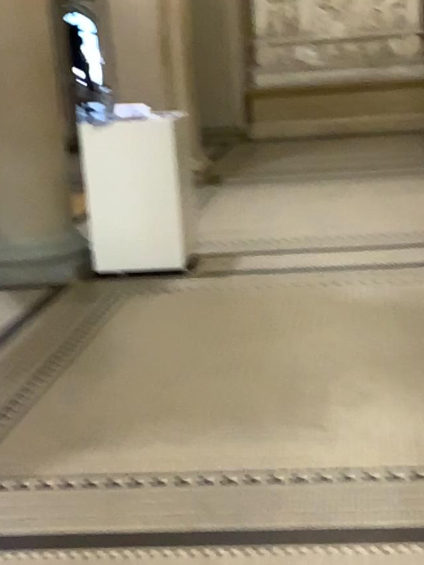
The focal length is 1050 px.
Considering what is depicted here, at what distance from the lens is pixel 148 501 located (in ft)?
11.3

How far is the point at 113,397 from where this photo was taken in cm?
447

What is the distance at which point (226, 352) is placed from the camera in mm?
4856

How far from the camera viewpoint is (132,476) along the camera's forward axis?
12.1ft

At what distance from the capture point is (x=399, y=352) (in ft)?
15.3

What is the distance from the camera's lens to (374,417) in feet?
13.2
